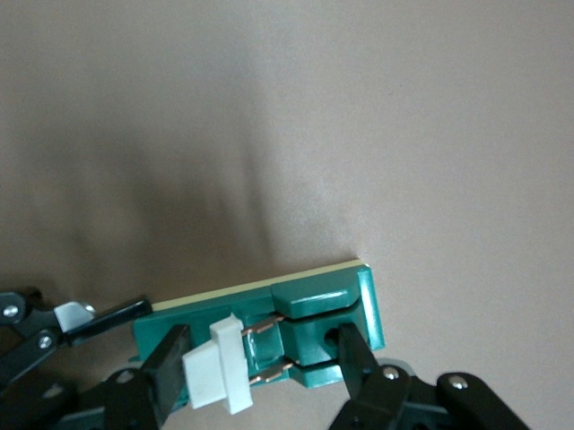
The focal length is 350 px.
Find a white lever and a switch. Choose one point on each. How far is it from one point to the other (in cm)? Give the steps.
White lever: pixel (216, 366), depth ≈ 14.4 cm
Switch: pixel (328, 300), depth ≈ 15.1 cm
Gap across the image ≈ 5.4 cm
Depth gap = 15.1 − 14.4 = 0.7 cm
Total distance = √(gap across the image² + depth gap²) = √(5.4² + 0.7²) = 5.4 cm
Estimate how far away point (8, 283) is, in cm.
17.9
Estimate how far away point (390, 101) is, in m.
0.195
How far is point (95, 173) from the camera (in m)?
0.181
